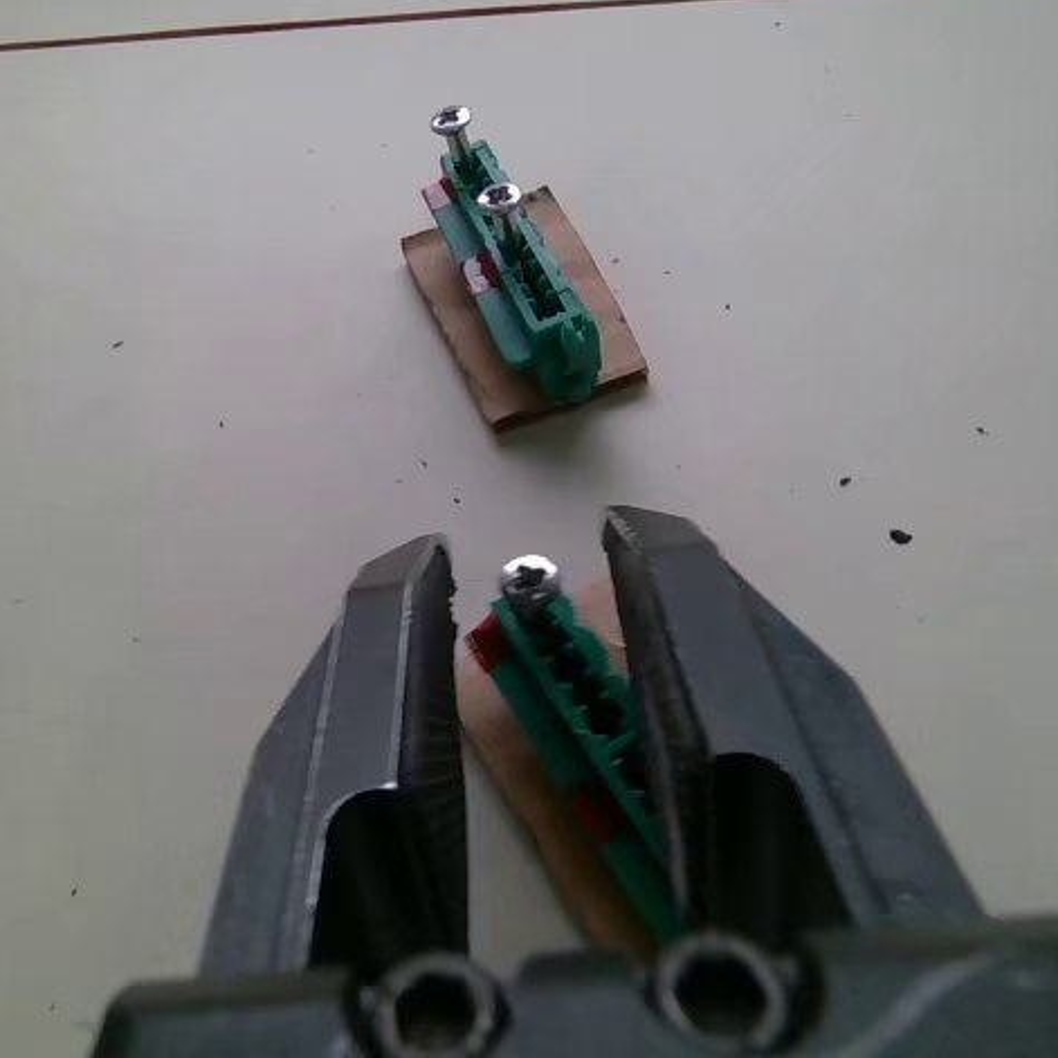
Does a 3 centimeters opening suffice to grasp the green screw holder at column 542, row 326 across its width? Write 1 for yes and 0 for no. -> 1
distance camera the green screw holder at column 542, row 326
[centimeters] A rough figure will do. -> 12 centimeters, roughly.
